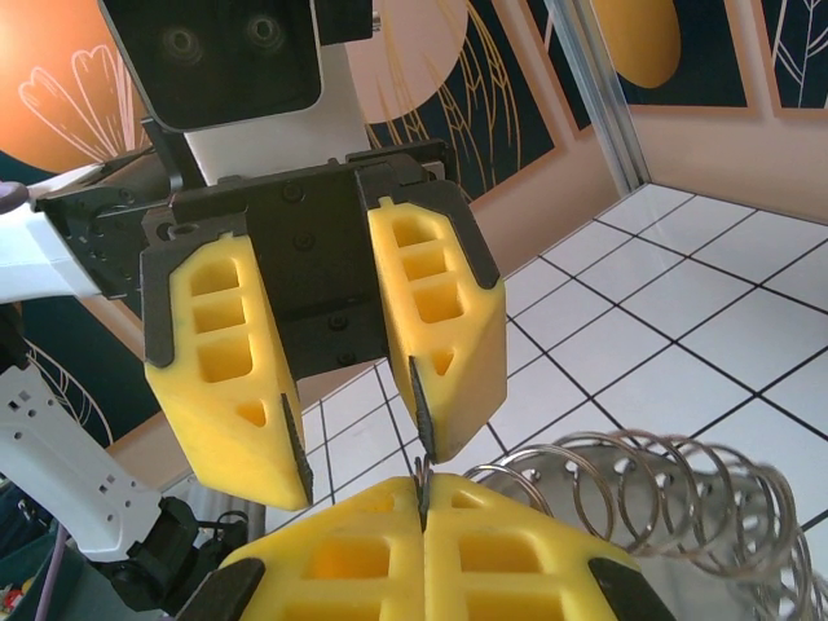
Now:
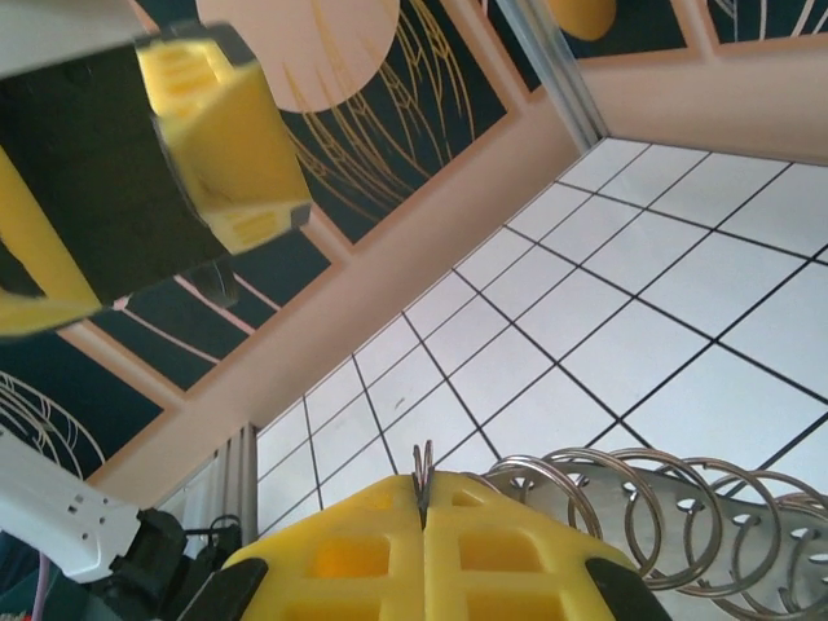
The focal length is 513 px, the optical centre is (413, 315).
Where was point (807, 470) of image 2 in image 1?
out of view
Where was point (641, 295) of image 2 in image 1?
[681, 341]
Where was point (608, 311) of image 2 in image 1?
[644, 351]
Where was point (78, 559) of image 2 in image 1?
[98, 539]
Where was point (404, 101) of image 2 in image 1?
[457, 124]
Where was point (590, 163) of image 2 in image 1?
[631, 206]
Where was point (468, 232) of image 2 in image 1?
[502, 258]
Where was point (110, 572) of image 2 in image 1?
[126, 557]
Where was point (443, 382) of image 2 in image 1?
hidden
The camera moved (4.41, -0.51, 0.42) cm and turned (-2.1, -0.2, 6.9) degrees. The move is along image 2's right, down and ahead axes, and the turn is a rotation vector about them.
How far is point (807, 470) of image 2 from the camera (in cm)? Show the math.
Match in image 1: out of view, so can't triangulate
Depth by eye ~ 31.2 cm
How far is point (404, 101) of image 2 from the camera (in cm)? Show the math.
Match in image 1: (457, 124)
Lens distortion: small
With the camera's turn undone = (457, 124) rotated by (2.1, 0.2, -6.9) degrees = (435, 98)
Parallax in x = 435 - 404 = 31 px
Pixels from centre = 435 - 413 = 22 px
Depth = (focal length * move right - pixels from centre * move ahead) / parallax = (513 * 4.41 - 22 * 0.42) / 31 = (2262.33 - 9.24) / 31 = 2253.09 / 31 = 72.7 cm
